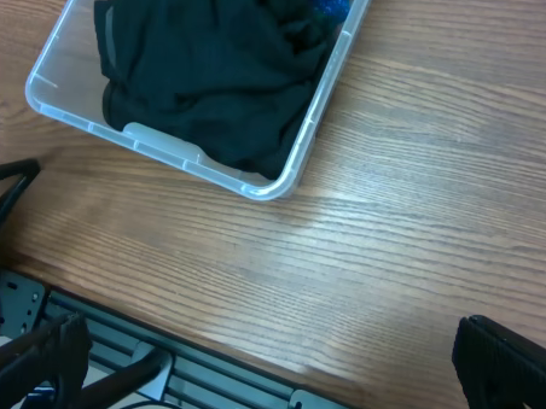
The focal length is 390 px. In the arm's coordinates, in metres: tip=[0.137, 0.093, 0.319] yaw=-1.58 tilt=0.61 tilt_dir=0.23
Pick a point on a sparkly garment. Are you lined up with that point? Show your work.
Sparkly garment: at (337, 7)
Spot straight below the gripper: (323, 274)
Gap right in the picture ≈ 0.021 m
Gap up in the picture ≈ 0.266 m
Picture right, in the arm's axes = (cos(yaw), sin(yaw)) = (cos(-1.58), sin(-1.58)) = (-0.009, -1.000)
Picture up, in the arm's axes = (-sin(yaw), cos(yaw)) = (1.000, -0.009)
Move = gap right × picture right + gap up × picture up = 0.021 × (-0.009, -1.000) + 0.266 × (1.000, -0.009) = (0.266, -0.023) m
Target = tip + move = (0.137, 0.093) + (0.266, -0.023) = (0.403, 0.070) m
Distance to move = √(0.266² + (-0.023)²) = 0.267 m
Lined up (within 0.02 m)? 0.267 ≥ 0.02, so no
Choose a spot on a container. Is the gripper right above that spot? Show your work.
Container: at (65, 80)
Spot straight below the gripper: (323, 274)
Gap right in the picture ≈ -0.255 m
Gap up in the picture ≈ 0.194 m
Picture right, in the arm's axes = (cos(yaw), sin(yaw)) = (cos(-1.58), sin(-1.58)) = (-0.009, -1.000)
Picture up, in the arm's axes = (-sin(yaw), cos(yaw)) = (1.000, -0.009)
Move = gap right × picture right + gap up × picture up = -0.255 × (-0.009, -1.000) + 0.194 × (1.000, -0.009) = (0.196, 0.253) m
Target = tip + move = (0.137, 0.093) + (0.196, 0.253) = (0.333, 0.346) m
Distance to move = √(0.196² + 0.253²) = 0.320 m
Lined up (within 0.02 m)? 0.320 ≥ 0.02, so no
